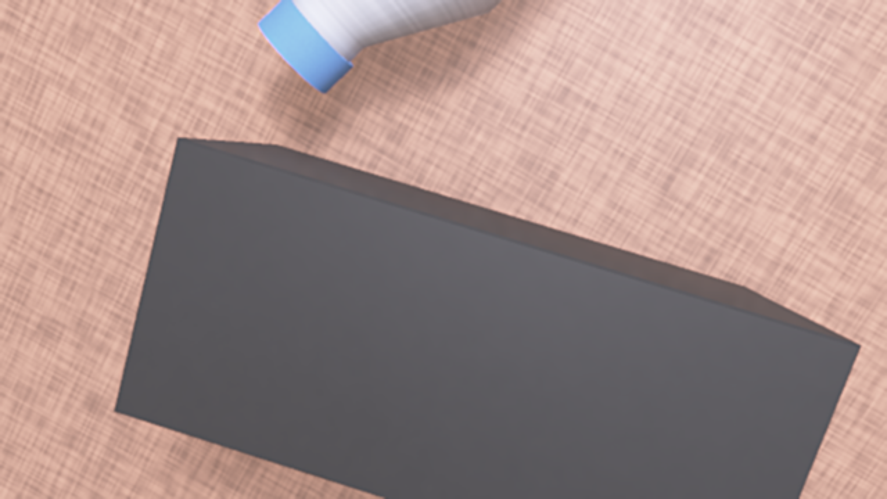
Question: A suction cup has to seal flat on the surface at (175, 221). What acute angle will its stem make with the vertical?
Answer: Roughly 0 degrees

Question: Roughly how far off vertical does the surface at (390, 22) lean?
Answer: Roughly 27 degrees

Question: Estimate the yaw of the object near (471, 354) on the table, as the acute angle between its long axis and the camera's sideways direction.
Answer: Roughly 17 degrees

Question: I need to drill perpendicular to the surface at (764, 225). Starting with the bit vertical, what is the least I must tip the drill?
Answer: Roughly 0 degrees

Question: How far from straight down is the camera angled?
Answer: Roughly 9 degrees

